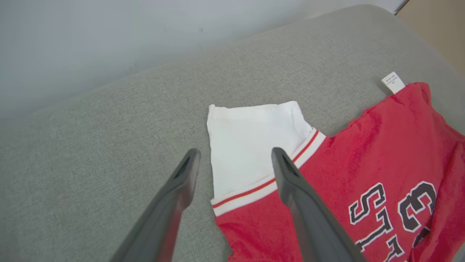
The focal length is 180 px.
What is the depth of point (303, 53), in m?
0.30
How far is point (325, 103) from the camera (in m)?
0.26
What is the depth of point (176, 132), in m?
0.21
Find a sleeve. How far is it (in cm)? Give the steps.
Position in the image: (254, 138)
Endpoints: (210, 153), (301, 144)
Size in the image = √((301 − 210)² + (153 − 144)²) = 91 px
Physical size ≈ 11.0 cm
Distance = focal length × physical size / size in the image = 180 × 11.0 / 91 = 21.8 cm
